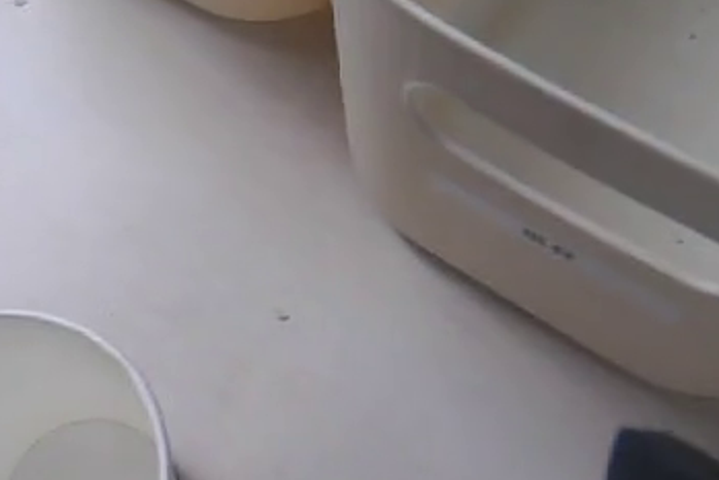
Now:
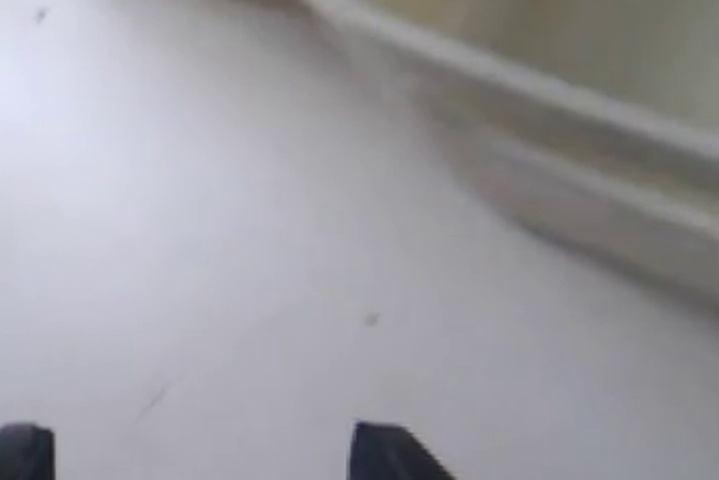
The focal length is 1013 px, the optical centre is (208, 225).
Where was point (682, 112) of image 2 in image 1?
[557, 183]
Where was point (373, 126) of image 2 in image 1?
[307, 150]
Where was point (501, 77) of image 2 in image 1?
[510, 65]
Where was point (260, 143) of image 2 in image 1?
[206, 146]
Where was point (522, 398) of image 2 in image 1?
[400, 391]
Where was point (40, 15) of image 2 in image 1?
[17, 6]
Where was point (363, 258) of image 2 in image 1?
[283, 257]
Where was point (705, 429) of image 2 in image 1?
[542, 433]
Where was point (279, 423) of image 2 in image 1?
[187, 385]
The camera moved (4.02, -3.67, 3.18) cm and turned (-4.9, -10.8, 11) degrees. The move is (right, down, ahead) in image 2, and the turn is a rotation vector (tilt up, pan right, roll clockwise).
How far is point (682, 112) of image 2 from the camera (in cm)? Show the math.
In image 1: (557, 183)
Lens distortion: small
With the camera's turn undone = (557, 183) rotated by (4.9, 10.8, -11) degrees = (767, -4)
Shift in y = -4 - 112 = -116 px
Pixels from centre = -4 - 225 = -229 px
Depth = (focal length * move down - pixels from centre * move ahead) / shift = (1013 * (-3.67) - (-229) * 3.18) / (-116) = (-3717.71 - (-728.22)) / (-116) = -2989.49 / (-116) = 25.8 cm
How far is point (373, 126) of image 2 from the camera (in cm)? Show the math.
In image 1: (307, 150)
Lens distortion: small
With the camera's turn undone = (307, 150) rotated by (4.9, 10.8, -11) degrees = (481, 21)
Shift in x = 481 - 373 = 108 px
Pixels from centre = 481 - 208 = 273 px
Depth = (focal length * move right - pixels from centre * move ahead) / shift = (1013 * 4.02 - 273 * 3.18) / 108 = (4072.26 - 868.14) / 108 = 3204.12 / 108 = 29.7 cm
